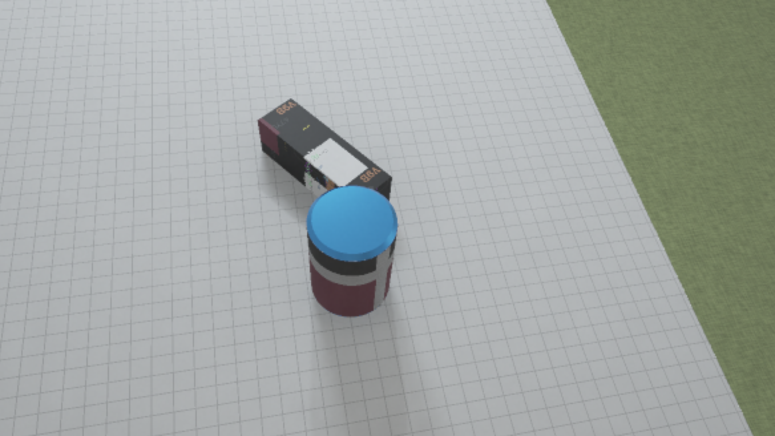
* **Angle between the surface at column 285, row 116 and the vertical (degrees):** 90
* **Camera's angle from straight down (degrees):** 35
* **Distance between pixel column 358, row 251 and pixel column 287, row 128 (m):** 0.203
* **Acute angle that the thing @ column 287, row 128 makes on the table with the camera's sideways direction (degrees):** 43
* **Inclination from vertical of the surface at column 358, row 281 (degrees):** 0
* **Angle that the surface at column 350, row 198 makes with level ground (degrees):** 0
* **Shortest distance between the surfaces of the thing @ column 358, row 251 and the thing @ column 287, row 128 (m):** 0.023
